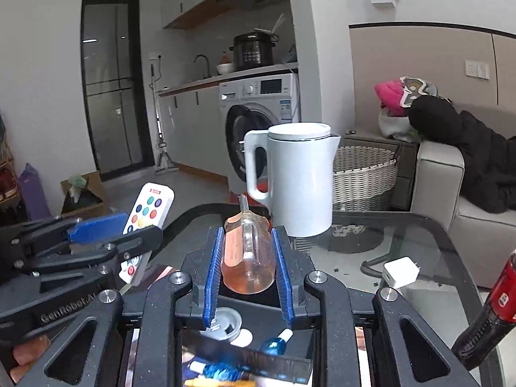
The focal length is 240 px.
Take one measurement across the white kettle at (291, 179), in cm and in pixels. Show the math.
Physical size ~ 19.4 cm
Opposite edges: (246, 179), (332, 179)
Apparent size = 332 - 246 = 86 px
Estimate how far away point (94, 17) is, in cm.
170.7
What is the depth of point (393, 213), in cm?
51.7
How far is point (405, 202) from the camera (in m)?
1.063
